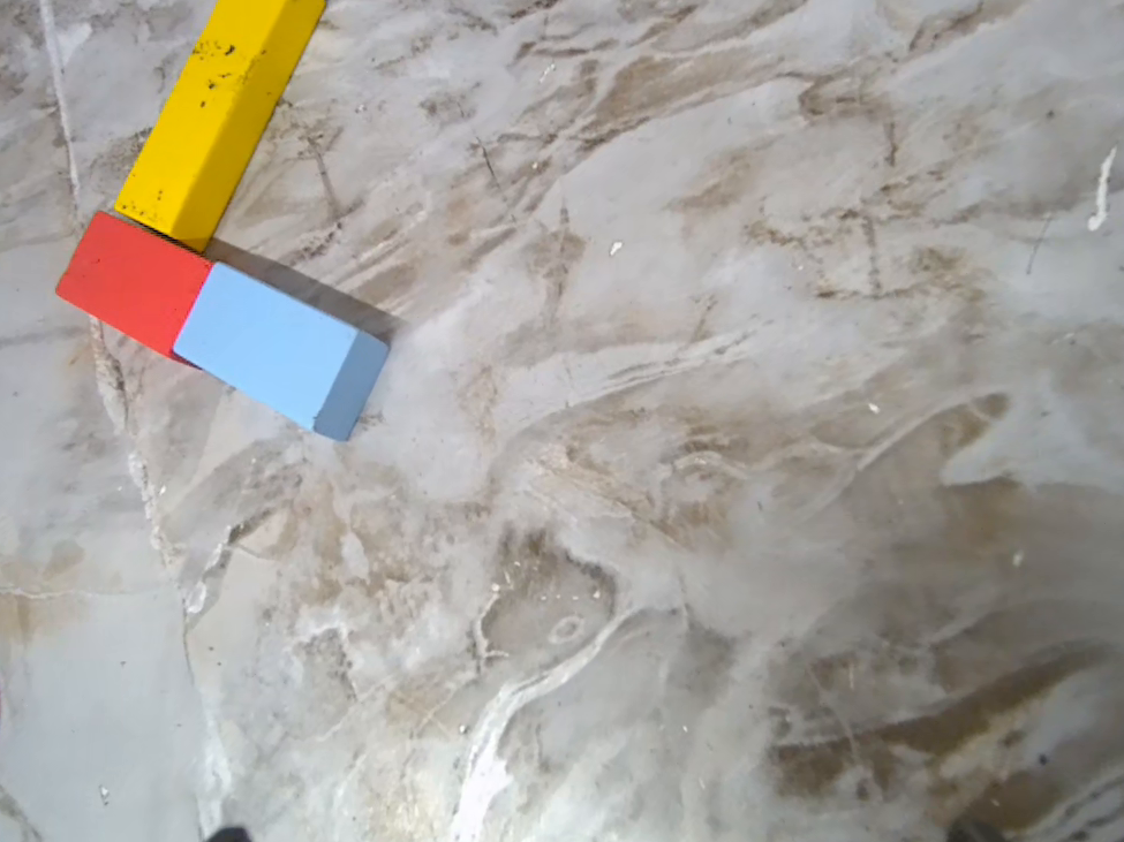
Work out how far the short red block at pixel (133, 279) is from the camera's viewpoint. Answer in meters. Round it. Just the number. 0.24
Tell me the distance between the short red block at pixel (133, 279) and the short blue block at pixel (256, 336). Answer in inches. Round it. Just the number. 2
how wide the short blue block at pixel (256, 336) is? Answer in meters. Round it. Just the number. 0.03
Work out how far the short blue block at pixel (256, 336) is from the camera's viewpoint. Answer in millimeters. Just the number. 217
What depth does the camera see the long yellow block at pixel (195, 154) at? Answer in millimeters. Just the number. 244
